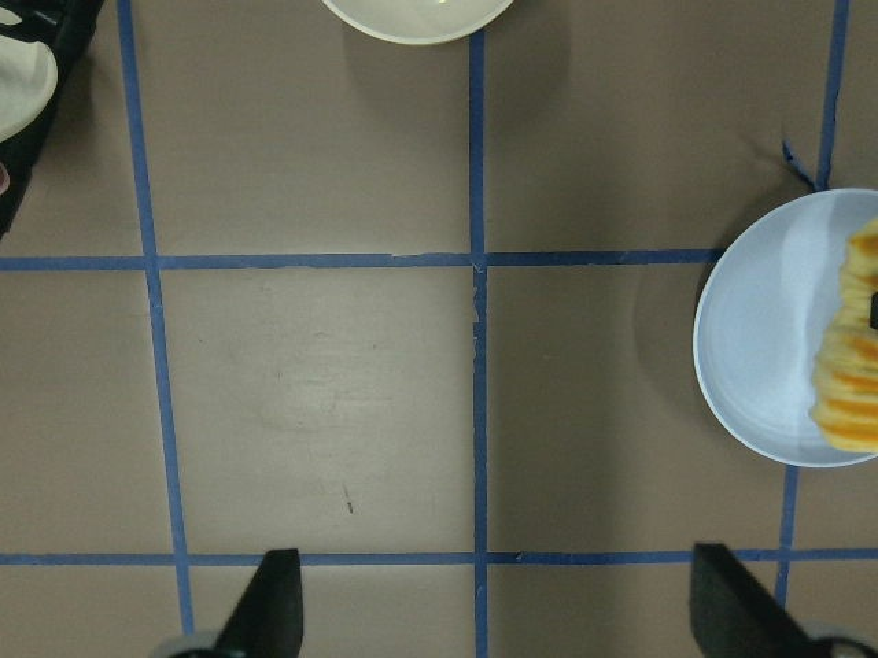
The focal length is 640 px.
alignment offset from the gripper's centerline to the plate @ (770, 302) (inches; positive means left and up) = [-8.8, 1.7]
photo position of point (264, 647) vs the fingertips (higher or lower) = lower
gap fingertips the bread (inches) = 14.4
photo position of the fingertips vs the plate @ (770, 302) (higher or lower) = lower
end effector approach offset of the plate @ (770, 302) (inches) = 12.2
